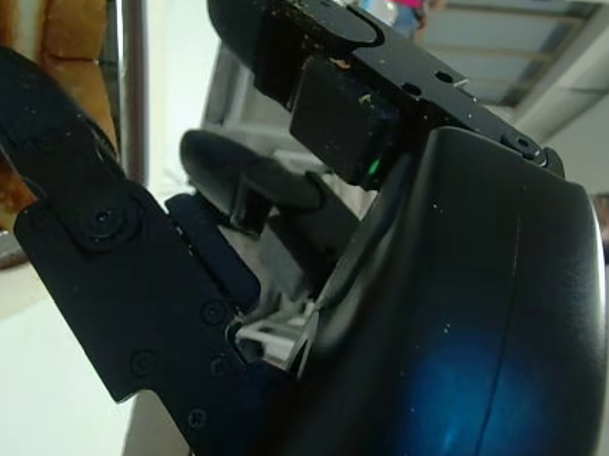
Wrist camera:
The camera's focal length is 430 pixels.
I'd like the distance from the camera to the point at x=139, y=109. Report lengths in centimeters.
17.8cm.
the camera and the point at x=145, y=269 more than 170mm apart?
Nope.
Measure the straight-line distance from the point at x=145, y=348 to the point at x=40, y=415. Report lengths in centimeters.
40.2cm.
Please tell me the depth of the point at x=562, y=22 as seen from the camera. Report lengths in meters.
3.838m.
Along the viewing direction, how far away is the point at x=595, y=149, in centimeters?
390.5cm.
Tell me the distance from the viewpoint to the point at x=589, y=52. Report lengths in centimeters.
379.2cm.
